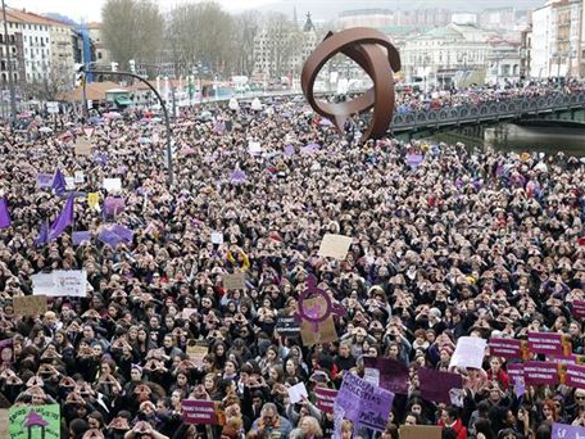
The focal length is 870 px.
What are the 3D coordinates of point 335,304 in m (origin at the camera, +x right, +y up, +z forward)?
(0.57, -1.13, 11.57)

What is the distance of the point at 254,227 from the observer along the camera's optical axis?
58.5 ft

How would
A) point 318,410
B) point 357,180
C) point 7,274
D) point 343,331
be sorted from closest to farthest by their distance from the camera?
point 318,410 → point 343,331 → point 7,274 → point 357,180

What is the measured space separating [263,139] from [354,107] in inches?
367

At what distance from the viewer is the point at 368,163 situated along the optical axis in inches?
1071

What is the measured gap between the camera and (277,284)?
13525 mm

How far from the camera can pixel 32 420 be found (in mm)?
7670

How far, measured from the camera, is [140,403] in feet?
29.3

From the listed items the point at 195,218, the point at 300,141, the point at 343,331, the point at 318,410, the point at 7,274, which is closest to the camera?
the point at 318,410

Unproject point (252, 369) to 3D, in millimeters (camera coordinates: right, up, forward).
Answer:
(-430, -1593, 9335)

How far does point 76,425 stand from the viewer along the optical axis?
841 centimetres

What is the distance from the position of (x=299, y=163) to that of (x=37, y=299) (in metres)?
16.5

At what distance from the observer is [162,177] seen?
26.1 meters

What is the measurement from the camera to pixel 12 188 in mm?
23476

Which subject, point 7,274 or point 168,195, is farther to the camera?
point 168,195

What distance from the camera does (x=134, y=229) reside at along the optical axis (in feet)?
60.1

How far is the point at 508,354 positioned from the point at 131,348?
4396mm

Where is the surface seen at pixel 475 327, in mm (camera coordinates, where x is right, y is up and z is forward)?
(2229, -1322, 10582)

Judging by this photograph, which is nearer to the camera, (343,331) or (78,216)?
(343,331)

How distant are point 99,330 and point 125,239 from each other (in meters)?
5.21

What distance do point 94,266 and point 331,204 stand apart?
20.3 ft

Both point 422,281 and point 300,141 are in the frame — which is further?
point 300,141

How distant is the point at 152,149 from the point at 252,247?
1721 centimetres
